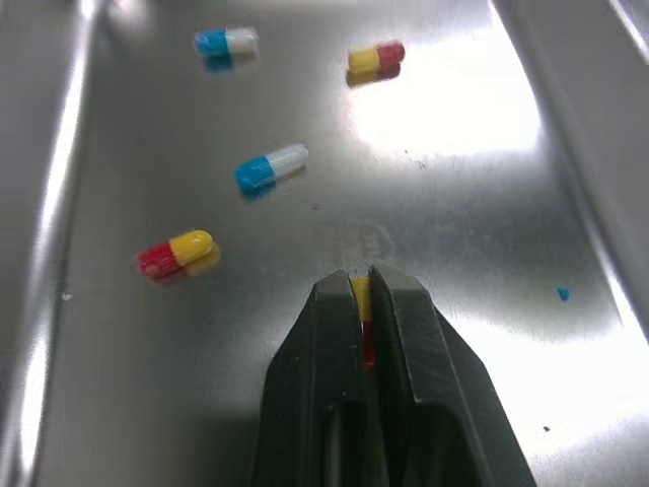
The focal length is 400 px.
Is the spot at pixel (418, 167) further away from the camera than the spot at pixel (348, 307)? Yes or no? Answer: yes
Give me the depth of the spot at pixel (52, 390). Answer: around 9.8 centimetres
Depth to the spot at pixel (33, 343), please. Answer: around 10.2 centimetres
What is the Euclidean distance between the spot at pixel (33, 343) and the spot at pixel (351, 87)? Answer: around 12.1 centimetres
How far is the spot at pixel (444, 62) away from the spot at pixel (52, 390)? Answer: around 15.5 centimetres
I'm trying to figure out if the spot at pixel (444, 62) or the spot at pixel (51, 187) is closer to the camera. Which? Answer: the spot at pixel (51, 187)
